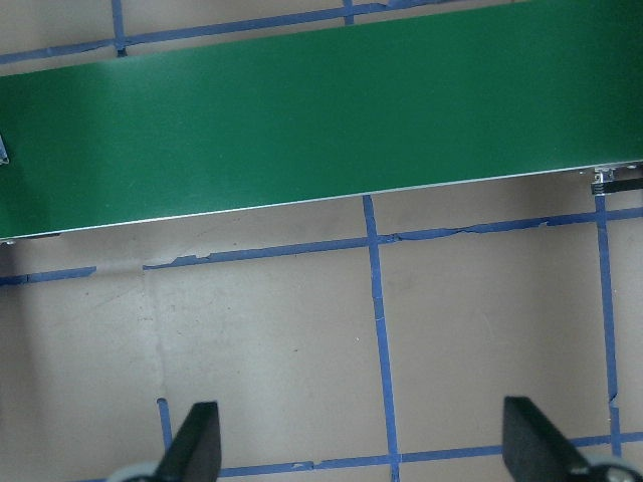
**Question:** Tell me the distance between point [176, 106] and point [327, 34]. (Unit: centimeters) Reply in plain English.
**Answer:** The distance from point [176, 106] to point [327, 34] is 15.1 cm.

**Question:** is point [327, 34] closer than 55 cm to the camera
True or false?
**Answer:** True

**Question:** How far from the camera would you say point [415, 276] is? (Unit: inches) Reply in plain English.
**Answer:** The camera sees point [415, 276] at a depth of 19.5 in.

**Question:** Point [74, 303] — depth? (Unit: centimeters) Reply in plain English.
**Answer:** From where the picture was taken, point [74, 303] is about 51.2 cm away.

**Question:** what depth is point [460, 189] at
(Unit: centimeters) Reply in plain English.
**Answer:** In camera coordinates, point [460, 189] has a depth of 48.8 cm.

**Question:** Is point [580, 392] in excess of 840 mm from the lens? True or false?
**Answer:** False

